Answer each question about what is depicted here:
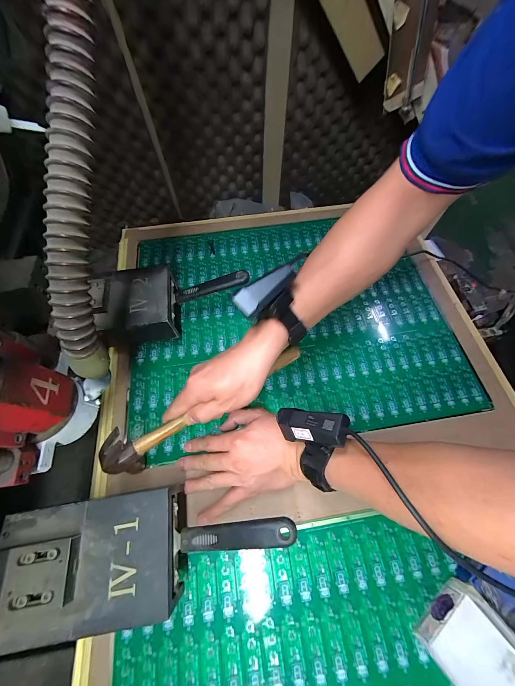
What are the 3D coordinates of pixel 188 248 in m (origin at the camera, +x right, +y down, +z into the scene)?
(-0.145, -0.198, 0.519)

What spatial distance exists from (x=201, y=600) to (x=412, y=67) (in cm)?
80.0

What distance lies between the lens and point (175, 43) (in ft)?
1.555

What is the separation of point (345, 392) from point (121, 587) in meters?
0.342

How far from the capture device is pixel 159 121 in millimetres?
577

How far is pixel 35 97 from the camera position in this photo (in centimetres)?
29.9

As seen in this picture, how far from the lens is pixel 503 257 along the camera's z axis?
1522mm

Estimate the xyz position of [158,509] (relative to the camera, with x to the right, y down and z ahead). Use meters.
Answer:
(-0.102, 0.171, 0.255)

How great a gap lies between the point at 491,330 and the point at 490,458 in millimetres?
401

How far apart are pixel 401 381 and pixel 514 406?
0.159 metres

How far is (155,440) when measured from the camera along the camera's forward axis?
11.70 inches

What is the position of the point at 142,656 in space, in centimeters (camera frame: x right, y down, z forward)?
(-12.4, 33.9, 26.8)

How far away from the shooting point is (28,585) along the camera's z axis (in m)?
0.219

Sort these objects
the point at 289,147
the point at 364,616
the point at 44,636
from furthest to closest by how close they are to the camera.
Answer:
the point at 289,147
the point at 364,616
the point at 44,636

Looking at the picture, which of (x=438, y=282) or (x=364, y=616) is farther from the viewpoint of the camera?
(x=438, y=282)

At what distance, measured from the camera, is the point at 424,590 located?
0.291 m

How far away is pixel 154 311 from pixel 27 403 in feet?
0.589

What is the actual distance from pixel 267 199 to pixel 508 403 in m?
0.763

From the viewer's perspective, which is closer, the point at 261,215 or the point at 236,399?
the point at 236,399

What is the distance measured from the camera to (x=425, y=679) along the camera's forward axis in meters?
0.260

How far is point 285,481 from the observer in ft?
1.030

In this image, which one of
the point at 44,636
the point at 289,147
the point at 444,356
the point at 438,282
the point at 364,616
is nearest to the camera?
the point at 44,636

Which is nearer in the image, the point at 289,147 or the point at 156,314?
the point at 156,314
